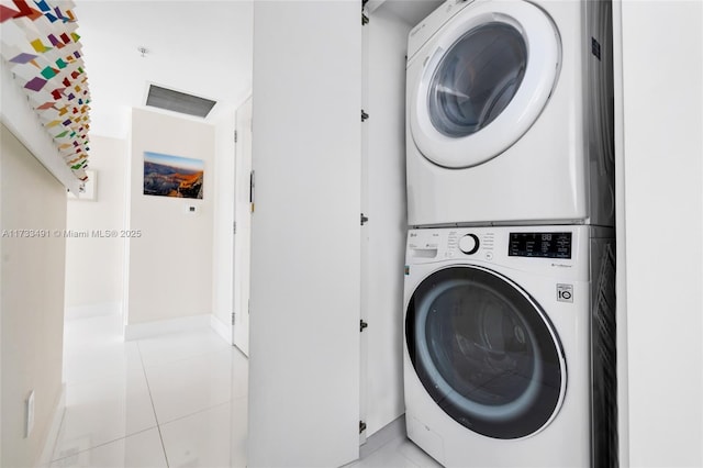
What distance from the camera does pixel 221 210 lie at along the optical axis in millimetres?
3076

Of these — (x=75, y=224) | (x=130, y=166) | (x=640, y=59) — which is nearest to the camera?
(x=640, y=59)

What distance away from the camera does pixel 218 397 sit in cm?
178

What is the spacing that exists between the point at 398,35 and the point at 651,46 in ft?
3.46

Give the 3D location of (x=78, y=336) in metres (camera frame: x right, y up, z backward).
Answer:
(-2.51, -0.95, -2.76)

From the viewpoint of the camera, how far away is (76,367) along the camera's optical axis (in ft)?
6.84

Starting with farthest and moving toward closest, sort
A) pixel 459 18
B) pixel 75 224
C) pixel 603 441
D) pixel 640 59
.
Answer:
1. pixel 75 224
2. pixel 459 18
3. pixel 603 441
4. pixel 640 59

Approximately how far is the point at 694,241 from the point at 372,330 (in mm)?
997

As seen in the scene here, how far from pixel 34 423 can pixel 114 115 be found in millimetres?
2931

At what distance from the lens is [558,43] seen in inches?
34.4

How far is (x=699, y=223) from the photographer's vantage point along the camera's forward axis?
58cm

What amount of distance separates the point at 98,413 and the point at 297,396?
1.29 m

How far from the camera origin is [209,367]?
2.18 metres

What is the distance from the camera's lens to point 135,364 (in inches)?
86.4

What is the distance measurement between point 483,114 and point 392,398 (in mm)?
1241

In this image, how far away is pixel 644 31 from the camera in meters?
0.64

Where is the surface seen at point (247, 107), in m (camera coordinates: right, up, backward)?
(-0.89, 1.09, -2.57)

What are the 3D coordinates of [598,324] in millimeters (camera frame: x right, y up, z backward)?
(688, -253, -836)

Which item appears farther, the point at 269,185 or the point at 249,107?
the point at 249,107

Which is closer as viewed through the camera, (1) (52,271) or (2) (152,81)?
(1) (52,271)

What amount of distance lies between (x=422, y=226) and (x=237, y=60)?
1.82 metres

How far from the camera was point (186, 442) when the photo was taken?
136 centimetres
